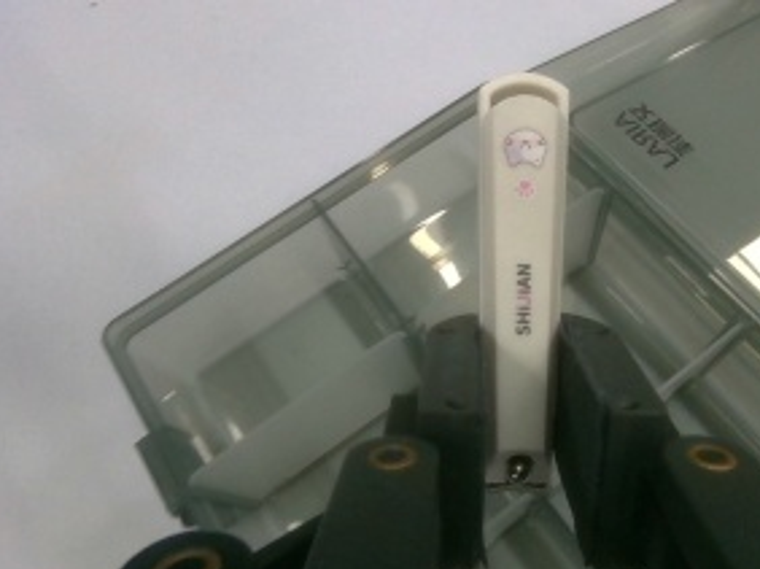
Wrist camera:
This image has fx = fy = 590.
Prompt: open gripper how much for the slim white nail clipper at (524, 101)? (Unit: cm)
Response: 1.2 centimetres.

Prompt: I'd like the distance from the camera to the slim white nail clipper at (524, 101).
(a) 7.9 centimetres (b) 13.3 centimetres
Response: (a) 7.9 centimetres

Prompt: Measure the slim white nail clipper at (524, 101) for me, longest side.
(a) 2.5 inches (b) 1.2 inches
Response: (a) 2.5 inches

